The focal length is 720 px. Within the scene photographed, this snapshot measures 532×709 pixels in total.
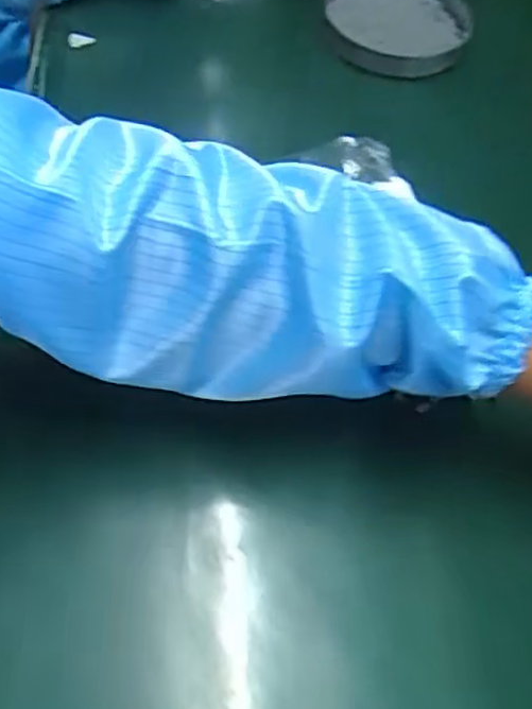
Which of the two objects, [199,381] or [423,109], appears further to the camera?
[423,109]

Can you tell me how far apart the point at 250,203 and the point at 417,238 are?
77 millimetres

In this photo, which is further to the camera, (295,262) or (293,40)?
(293,40)

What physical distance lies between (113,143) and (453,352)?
15.8 cm

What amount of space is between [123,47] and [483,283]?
1.514 feet

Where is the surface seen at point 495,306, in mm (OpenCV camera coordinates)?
(92, -20, 296)

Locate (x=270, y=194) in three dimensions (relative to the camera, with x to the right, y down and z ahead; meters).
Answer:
(0.001, -0.062, 0.280)

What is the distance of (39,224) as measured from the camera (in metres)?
0.24

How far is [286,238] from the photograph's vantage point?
0.915 feet

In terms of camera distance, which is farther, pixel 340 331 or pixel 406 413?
pixel 406 413

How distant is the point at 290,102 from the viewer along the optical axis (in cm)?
64.8

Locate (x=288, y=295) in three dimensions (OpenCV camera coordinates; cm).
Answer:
(0.9, -2.4, 28.8)

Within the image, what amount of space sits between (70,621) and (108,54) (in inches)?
19.49

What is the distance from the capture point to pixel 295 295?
0.29m

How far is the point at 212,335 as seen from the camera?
0.29 metres

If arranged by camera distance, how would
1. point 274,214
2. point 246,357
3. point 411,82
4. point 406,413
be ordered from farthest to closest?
1. point 411,82
2. point 406,413
3. point 246,357
4. point 274,214

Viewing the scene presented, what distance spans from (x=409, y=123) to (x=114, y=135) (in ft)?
1.27

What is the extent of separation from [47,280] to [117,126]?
0.08 metres

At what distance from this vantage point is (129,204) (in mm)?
261

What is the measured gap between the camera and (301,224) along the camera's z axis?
0.28 metres

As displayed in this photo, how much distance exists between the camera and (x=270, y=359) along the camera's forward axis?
11.91 inches

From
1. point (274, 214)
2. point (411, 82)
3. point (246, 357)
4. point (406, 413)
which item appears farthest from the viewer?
point (411, 82)

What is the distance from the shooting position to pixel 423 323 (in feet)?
0.92
